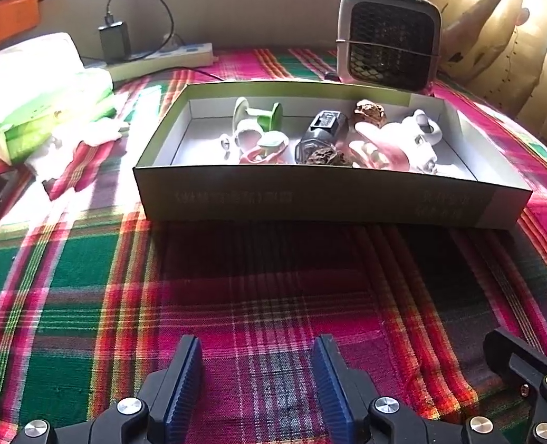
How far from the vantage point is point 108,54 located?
0.417 metres

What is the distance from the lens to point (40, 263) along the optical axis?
15.4 centimetres

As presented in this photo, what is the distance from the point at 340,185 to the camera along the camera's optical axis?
0.160 m

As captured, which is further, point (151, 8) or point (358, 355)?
point (151, 8)

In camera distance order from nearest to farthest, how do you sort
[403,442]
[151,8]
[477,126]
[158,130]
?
[403,442] < [158,130] < [477,126] < [151,8]

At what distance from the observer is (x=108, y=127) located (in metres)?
0.255

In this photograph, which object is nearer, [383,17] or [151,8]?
[383,17]

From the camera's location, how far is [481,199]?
0.548 feet

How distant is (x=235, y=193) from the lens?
160 millimetres

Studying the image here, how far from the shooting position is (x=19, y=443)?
0.046 metres

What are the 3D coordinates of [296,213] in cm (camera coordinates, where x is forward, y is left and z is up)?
(17.3, -1.2, 0.5)

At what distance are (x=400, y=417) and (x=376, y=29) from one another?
363 millimetres

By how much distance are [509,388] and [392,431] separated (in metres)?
0.092

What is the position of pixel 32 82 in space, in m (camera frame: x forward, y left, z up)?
(0.243, 0.239, 0.153)

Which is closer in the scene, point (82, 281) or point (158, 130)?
point (82, 281)

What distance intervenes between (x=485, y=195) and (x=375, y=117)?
116 mm

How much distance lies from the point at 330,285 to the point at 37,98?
1.094 feet

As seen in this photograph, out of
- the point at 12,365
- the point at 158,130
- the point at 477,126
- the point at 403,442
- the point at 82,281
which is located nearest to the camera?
the point at 403,442

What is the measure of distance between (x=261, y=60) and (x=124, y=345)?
0.472 meters

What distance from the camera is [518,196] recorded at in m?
0.163

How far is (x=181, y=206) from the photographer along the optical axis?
0.168m

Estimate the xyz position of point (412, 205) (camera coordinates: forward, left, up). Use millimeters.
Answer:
(170, -77, 11)
